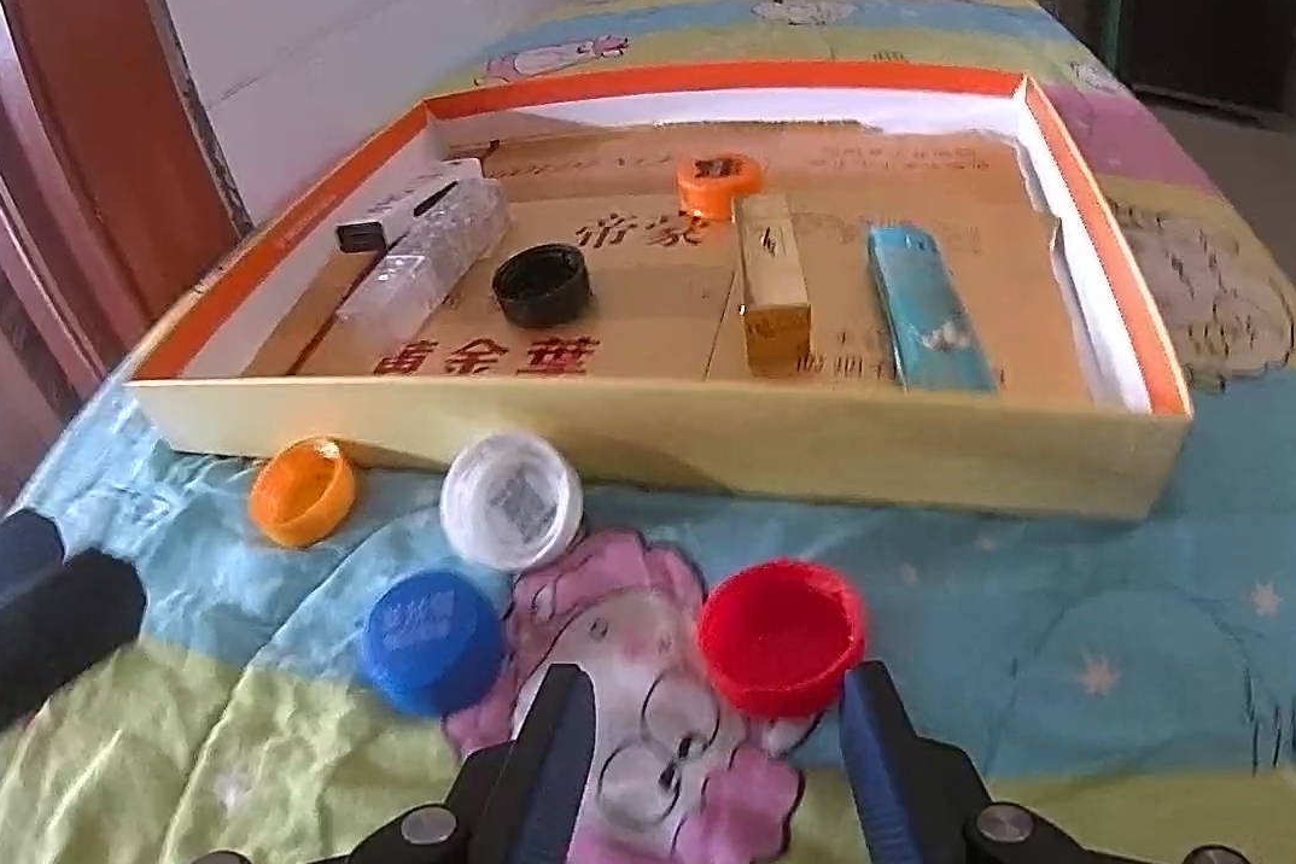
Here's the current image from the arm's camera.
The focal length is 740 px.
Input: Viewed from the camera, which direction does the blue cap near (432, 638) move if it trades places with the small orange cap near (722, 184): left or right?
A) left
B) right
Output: B
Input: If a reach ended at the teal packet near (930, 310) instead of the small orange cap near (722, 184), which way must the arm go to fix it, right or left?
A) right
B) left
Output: B
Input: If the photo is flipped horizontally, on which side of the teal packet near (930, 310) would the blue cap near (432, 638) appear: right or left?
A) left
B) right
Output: B
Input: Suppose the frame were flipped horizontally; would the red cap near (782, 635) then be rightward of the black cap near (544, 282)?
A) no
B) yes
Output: A
